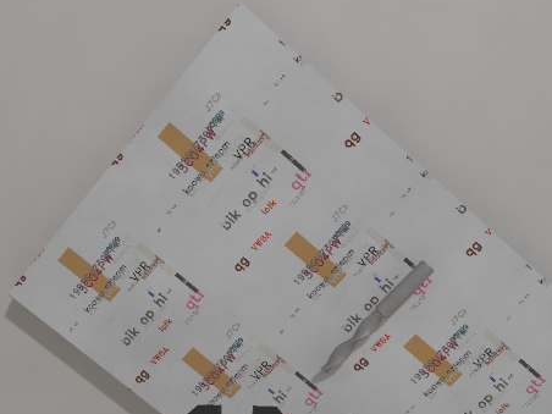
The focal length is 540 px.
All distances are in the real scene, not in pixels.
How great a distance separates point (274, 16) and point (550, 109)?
11.9cm

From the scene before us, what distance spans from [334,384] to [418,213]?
0.272 ft

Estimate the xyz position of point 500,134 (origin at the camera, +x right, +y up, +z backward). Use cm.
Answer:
(9.3, 3.0, -22.9)

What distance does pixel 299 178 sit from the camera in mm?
221

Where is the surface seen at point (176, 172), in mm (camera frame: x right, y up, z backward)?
(-41, 14, -220)

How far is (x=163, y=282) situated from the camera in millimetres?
226

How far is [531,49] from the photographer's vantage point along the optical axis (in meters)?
0.225

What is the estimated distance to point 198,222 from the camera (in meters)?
0.223

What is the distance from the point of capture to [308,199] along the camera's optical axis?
0.222 metres

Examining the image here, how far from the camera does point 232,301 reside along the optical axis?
8.98 inches

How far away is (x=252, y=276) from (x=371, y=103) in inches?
3.45

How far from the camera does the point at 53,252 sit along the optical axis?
0.734ft

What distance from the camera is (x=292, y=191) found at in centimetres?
22.2

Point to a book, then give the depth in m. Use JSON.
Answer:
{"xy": [290, 271], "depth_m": 0.227}

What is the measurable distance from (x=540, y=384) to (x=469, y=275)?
2.35 inches
